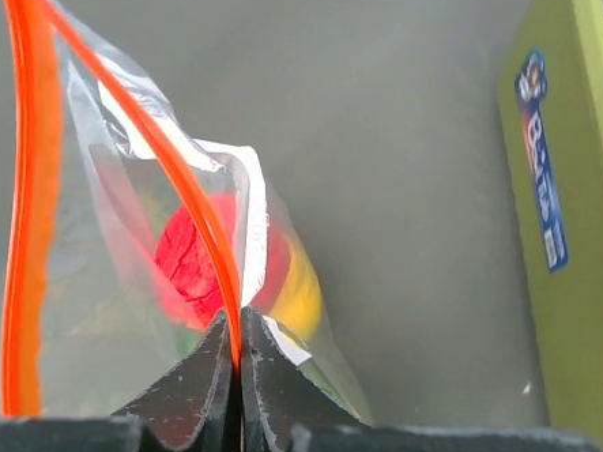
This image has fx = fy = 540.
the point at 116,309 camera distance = 14.3 inches.
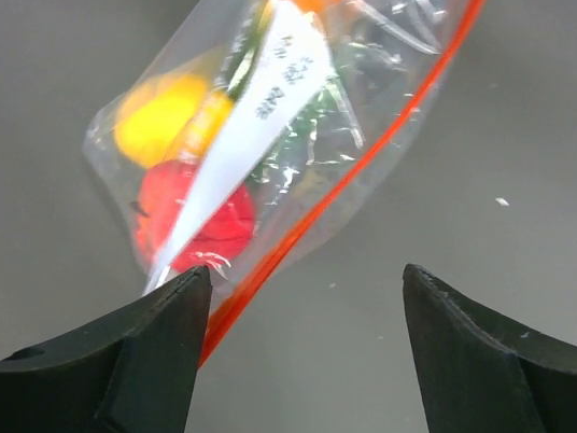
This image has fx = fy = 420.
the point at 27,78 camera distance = 13.3 inches.
